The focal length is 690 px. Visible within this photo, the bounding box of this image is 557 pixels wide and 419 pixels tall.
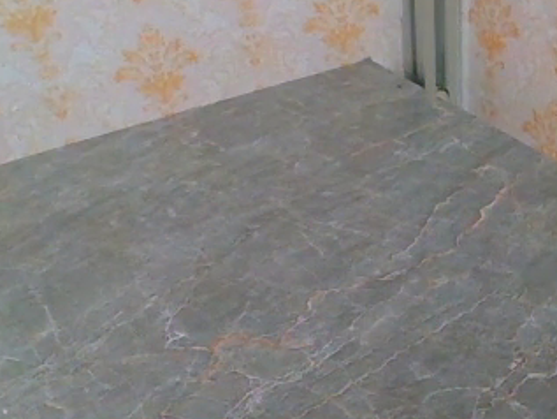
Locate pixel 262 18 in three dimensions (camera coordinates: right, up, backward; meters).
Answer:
(-0.011, 0.136, -0.507)

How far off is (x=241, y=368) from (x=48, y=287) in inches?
4.83

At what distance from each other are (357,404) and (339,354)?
2.7 cm

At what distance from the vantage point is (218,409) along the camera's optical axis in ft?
0.82

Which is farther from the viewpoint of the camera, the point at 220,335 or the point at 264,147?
the point at 264,147

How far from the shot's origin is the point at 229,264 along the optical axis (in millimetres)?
331

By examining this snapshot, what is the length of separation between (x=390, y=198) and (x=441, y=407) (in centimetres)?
14.8

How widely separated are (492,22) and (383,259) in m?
0.25

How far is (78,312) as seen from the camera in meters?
0.31

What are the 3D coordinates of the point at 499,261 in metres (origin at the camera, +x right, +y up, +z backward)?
(0.098, -0.023, -0.302)

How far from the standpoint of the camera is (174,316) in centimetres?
30.3

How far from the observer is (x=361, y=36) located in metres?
0.54

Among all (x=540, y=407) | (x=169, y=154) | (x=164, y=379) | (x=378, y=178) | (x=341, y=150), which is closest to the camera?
(x=540, y=407)

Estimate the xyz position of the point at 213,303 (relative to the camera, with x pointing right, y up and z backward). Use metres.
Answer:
(-0.029, -0.042, -0.306)

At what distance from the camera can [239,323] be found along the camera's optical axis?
29.1 cm

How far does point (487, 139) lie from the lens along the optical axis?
40.4 cm

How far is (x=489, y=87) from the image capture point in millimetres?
510

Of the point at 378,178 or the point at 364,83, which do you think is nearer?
the point at 378,178

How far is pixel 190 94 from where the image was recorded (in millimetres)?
510

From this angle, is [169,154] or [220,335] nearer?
[220,335]

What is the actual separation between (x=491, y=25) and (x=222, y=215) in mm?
249

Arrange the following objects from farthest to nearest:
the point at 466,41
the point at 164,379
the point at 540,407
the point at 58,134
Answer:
the point at 466,41, the point at 58,134, the point at 164,379, the point at 540,407

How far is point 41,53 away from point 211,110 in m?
0.12
